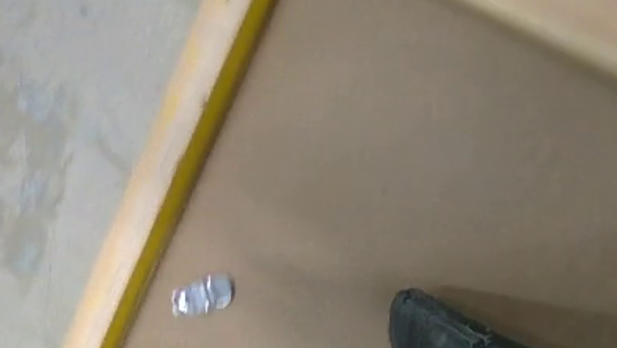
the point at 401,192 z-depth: 6.4 inches
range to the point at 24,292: 9.8 inches
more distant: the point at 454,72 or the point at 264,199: The point at 264,199
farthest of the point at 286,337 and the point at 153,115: The point at 153,115
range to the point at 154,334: 8.1 inches
